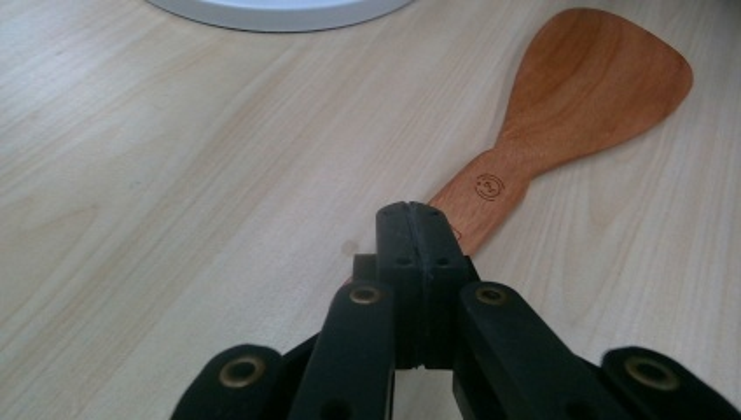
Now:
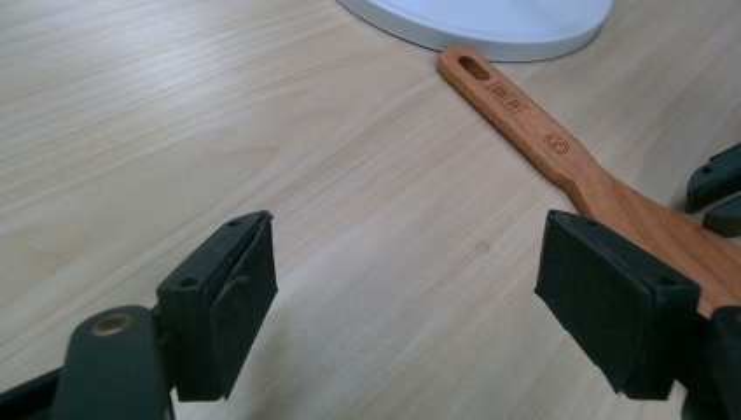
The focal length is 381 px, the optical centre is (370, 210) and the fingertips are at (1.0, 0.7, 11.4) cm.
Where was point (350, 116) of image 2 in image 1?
[180, 139]
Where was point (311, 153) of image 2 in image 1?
[141, 197]
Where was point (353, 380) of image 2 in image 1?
out of view
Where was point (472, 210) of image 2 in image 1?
[335, 209]
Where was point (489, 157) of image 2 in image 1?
[345, 142]
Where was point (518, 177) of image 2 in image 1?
[380, 155]
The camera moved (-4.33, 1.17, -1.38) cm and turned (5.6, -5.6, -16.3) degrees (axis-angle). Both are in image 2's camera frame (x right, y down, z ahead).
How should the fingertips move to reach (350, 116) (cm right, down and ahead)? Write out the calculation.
In image 1: (180, 139)
Lens distortion: small
Without the rotation = (180, 139) rotated by (-5.6, 5.6, 16.3) degrees = (248, 136)
Disparity in x = 248 - 350 = -102 px
Pixels from centre = 248 - 370 = -122 px
Depth = (focal length × move right - pixels from centre × move ahead) / disparity = (381 × (-4.33) - (-122) × (-1.38)) / (-102) = (-1649.73 - 168.36) / (-102) = -1818.09 / (-102) = 17.8 cm
Right of the camera = (x - centre x) × depth / focal length = (350 - 370) × 17.8 / 381 = -0.9 cm
Down from the camera = (y - centre y) × depth / focal length = (116 - 210) × 17.8 / 381 = -4.4 cm
Offset = (right, down, depth) - fingertips = (-0.9, -4.4, 17.8) - (1.0, 0.7, 11.4) = (-1.9, -5.1, 6.4) cm
Between the fingers? no
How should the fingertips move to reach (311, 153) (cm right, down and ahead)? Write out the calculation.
In image 1: (141, 197)
Lens distortion: small
Without the rotation = (141, 197) rotated by (-5.6, 5.6, 16.3) degrees = (197, 178)
Disparity in x = 197 - 311 = -114 px
Pixels from centre = 197 - 370 = -173 px
Depth = (focal length × move right - pixels from centre × move ahead) / disparity = (381 × (-4.33) - (-173) × (-1.38)) / (-114) = (-1649.73 - 238.74) / (-114) = -1888.47 / (-114) = 16.6 cm
Right of the camera = (x - centre x) × depth / focal length = (311 - 370) × 16.6 / 381 = -2.6 cm
Down from the camera = (y - centre y) × depth / focal length = (153 - 210) × 16.6 / 381 = -2.5 cm
Offset = (right, down, depth) - fingertips = (-2.6, -2.5, 16.6) - (1.0, 0.7, 11.4) = (-3.6, -3.2, 5.2) cm
Between the fingers? no
